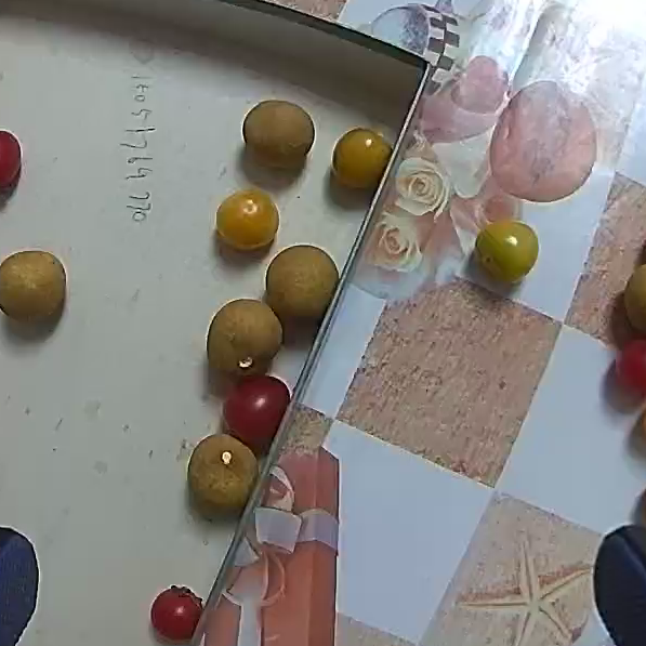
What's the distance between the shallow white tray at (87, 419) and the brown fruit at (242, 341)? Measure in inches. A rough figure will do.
3 in.
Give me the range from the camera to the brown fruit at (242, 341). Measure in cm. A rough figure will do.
22 cm.
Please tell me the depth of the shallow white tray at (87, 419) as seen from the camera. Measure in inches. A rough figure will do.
10 in.
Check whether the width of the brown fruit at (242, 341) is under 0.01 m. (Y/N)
N.
